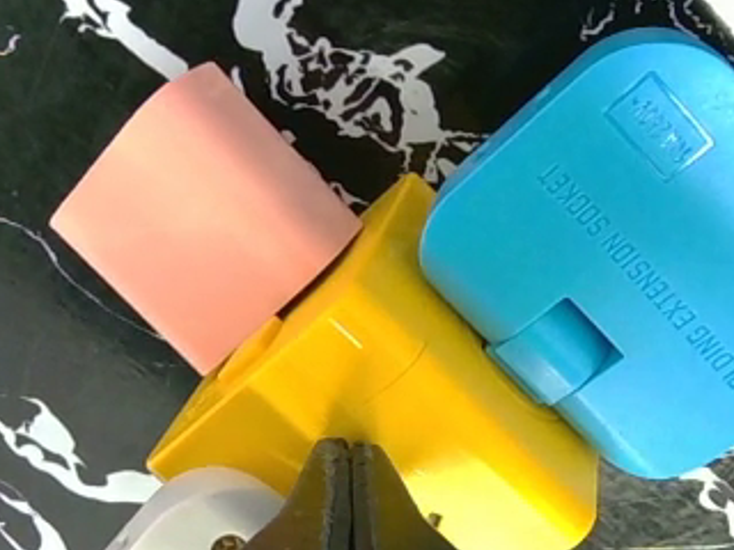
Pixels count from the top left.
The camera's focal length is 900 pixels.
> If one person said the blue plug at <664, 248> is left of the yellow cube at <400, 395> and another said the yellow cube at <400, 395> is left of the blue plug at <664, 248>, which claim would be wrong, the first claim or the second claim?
the first claim
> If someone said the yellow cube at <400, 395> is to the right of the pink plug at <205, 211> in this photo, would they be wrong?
no
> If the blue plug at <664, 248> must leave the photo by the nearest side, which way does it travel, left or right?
right
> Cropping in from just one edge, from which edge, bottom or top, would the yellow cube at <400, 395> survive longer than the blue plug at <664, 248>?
top
